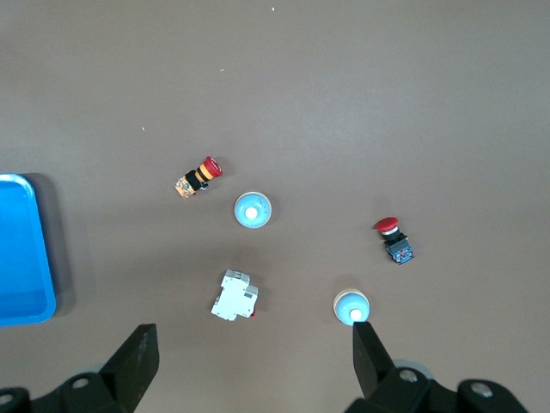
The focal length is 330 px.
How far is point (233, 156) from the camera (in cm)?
57.4
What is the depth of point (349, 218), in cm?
59.2
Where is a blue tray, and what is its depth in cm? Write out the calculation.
Position in the image: (27, 297)
Edges: (27, 181), (27, 323)
Apparent size = 323 - 181 = 142 px
Physical size: about 25.1 cm
Distance from the camera = focal length * physical size / apparent size = 330 * 25.1 / 142 = 58.3 cm
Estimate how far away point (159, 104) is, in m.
0.559
